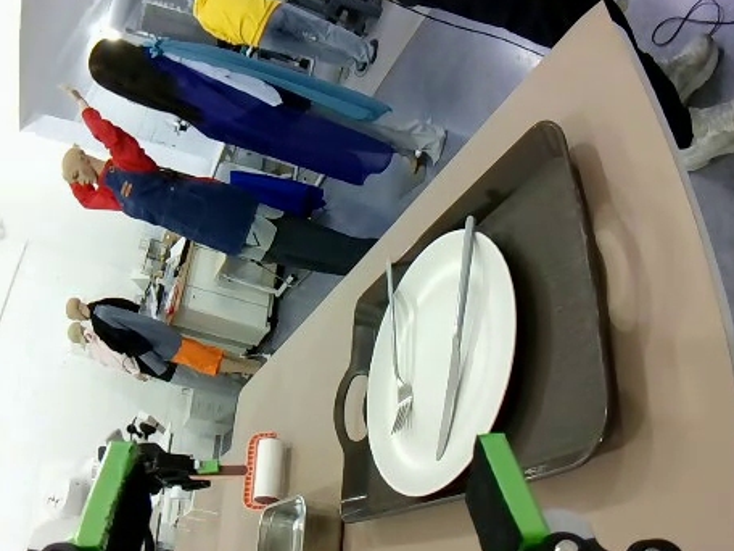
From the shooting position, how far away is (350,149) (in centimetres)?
249.3

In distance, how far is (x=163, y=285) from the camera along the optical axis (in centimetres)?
488.2

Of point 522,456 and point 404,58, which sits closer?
point 522,456

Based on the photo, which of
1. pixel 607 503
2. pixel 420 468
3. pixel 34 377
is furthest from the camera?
pixel 34 377

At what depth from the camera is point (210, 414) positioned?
18.657 ft

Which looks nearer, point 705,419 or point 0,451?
point 705,419

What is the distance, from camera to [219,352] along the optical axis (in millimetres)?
4576

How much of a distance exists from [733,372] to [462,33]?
2855mm

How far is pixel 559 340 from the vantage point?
0.431m

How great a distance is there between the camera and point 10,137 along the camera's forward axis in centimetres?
416.7

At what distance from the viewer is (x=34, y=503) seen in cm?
437.0

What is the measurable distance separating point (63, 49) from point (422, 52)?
3.077 metres

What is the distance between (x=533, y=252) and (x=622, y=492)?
0.224 meters

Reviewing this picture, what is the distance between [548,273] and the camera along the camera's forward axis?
18.32 inches

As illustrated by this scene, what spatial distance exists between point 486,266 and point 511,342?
9.2 centimetres

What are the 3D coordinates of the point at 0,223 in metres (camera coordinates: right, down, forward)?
(-3.742, -0.573, 5.175)

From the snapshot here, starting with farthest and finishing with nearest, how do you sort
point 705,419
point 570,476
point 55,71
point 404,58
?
point 55,71 > point 404,58 > point 570,476 > point 705,419

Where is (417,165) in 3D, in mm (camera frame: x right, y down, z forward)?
(248, -532, 2789)

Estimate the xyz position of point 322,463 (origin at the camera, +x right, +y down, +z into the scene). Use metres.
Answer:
(-0.059, 0.260, 0.783)

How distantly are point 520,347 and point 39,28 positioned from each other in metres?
4.321

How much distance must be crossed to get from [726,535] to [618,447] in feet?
0.345

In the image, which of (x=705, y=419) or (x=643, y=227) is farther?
(x=643, y=227)

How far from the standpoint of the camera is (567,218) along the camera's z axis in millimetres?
458
